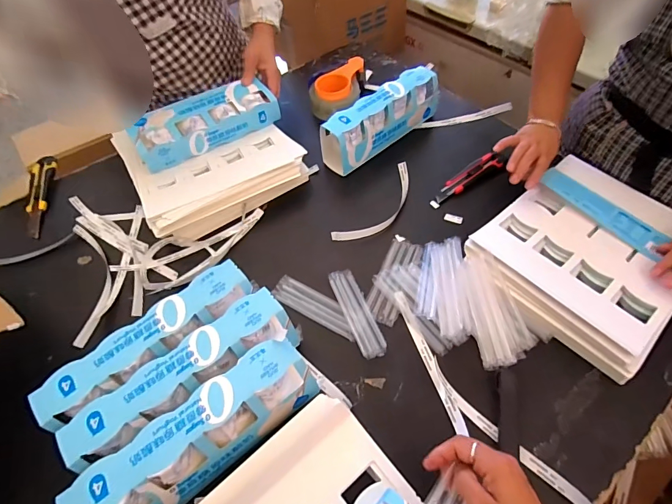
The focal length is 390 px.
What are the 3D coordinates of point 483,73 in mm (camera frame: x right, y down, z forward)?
(439, -526, 1122)

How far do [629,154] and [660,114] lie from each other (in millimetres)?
75

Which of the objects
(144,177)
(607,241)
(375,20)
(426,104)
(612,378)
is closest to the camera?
(612,378)

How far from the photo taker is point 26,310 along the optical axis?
2.109ft

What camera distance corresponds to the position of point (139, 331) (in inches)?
19.57

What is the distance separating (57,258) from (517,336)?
29.15 inches

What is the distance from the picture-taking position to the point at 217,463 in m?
0.46

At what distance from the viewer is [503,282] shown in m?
0.54

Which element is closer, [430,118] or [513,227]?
[513,227]

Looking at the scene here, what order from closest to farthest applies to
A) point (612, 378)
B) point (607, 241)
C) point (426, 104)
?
point (612, 378), point (607, 241), point (426, 104)

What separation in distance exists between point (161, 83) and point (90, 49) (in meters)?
0.17

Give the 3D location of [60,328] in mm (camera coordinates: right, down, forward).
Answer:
(-434, 122, 644)

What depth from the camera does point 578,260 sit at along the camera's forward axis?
1.930 ft

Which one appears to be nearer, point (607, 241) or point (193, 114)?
point (607, 241)

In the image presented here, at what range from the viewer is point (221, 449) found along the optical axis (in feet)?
1.46

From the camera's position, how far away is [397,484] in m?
0.43

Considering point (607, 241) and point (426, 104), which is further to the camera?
point (426, 104)

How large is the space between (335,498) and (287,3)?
3.783 feet

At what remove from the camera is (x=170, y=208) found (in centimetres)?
67.1

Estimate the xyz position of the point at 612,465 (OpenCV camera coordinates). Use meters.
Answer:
(0.330, 0.254, 0.444)

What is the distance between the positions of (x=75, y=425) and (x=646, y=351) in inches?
27.53

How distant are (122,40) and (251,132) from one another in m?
0.35

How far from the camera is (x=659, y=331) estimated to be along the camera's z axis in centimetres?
51.5
